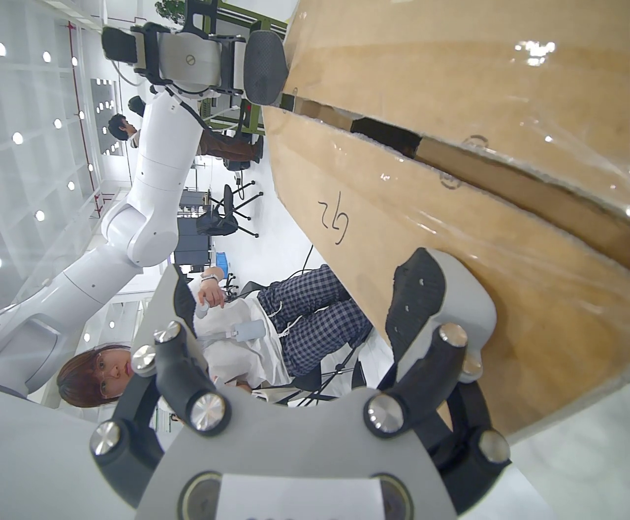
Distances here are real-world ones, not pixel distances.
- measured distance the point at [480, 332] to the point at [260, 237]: 3.09 m
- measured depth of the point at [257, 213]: 3.15 m
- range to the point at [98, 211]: 5.40 m
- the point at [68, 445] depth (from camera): 0.24 m
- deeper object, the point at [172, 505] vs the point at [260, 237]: the point at [260, 237]
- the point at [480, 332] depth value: 0.07 m
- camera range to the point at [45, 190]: 4.05 m
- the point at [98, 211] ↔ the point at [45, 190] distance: 1.37 m
